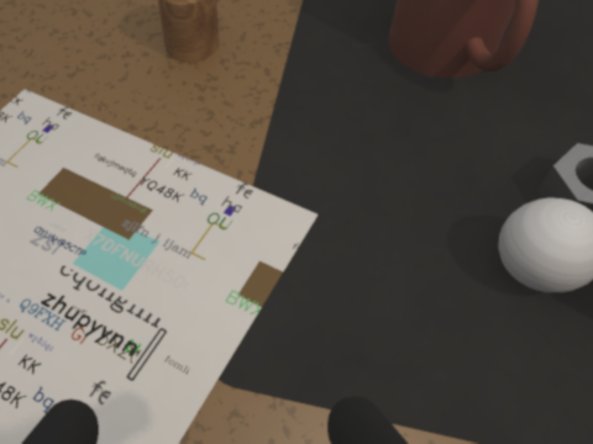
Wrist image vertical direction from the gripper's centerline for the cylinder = up
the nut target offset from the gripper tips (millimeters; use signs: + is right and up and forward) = [196, 74, 156]
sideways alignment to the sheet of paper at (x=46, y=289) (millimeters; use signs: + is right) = -83
